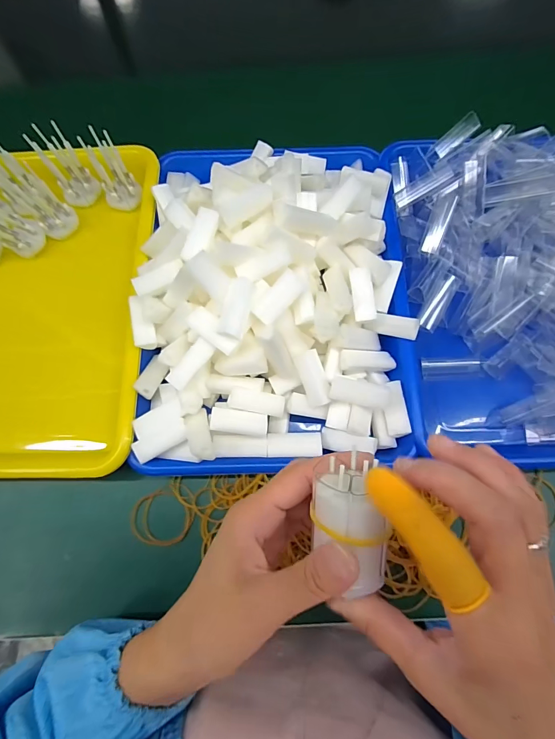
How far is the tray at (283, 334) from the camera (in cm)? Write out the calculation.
Opposite edges: (275, 153), (275, 471)
Real size ≈ 27.8 cm
Apparent size = 471 − 153 = 318 px
Focal length ≈ 370 px
Depth = focal length × real size ÷ apparent size = 370 × 27.8 ÷ 318 = 32.3 cm
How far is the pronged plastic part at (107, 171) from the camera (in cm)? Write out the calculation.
Opposite edges: (88, 127), (138, 206)
Real size ≈ 9.2 cm
Apparent size = √((138 − 88)² + (206 − 127)²) = 93 px
Depth = focal length × real size ÷ apparent size = 370 × 9.2 ÷ 93 = 36.6 cm
